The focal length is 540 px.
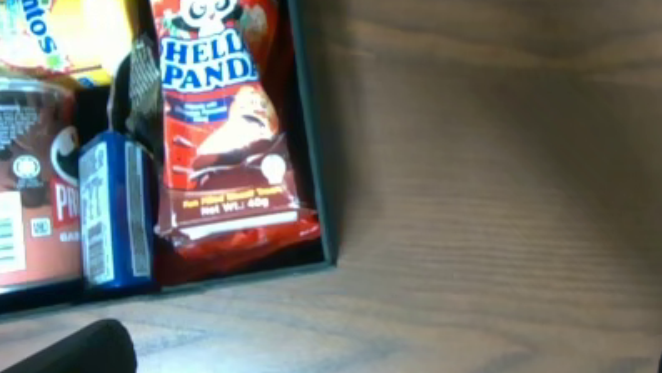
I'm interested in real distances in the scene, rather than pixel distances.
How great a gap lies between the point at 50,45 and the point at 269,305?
0.607 ft

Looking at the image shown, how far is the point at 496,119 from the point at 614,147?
8.3 cm

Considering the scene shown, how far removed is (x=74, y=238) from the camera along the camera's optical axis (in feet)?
0.948

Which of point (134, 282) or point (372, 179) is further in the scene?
point (372, 179)

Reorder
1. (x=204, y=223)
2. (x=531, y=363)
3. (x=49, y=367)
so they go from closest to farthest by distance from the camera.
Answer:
(x=49, y=367)
(x=204, y=223)
(x=531, y=363)

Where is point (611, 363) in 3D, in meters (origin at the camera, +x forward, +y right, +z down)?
(0.325, 0.176, 0.112)

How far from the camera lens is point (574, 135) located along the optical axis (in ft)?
1.124

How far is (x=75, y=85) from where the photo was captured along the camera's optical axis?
0.309 m

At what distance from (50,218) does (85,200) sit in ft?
0.059

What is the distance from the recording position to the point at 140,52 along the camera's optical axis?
0.948 feet

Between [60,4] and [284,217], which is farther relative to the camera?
[60,4]

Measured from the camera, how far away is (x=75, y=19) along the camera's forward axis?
29.6 cm

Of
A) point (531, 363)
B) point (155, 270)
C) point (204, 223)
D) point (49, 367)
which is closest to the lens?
point (49, 367)

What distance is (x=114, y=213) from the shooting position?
0.276 metres

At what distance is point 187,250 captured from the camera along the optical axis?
0.909ft

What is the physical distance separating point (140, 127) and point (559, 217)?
252mm

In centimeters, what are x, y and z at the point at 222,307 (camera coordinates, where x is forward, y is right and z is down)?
(33.4, -6.3, 7.2)

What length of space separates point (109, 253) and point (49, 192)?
48mm

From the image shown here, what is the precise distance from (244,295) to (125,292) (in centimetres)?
7.9

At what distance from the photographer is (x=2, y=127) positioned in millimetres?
279

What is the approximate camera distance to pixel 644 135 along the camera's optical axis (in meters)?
0.341

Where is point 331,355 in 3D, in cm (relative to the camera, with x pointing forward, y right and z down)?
(33.0, 0.1, 10.1)

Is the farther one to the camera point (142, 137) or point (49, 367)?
point (142, 137)
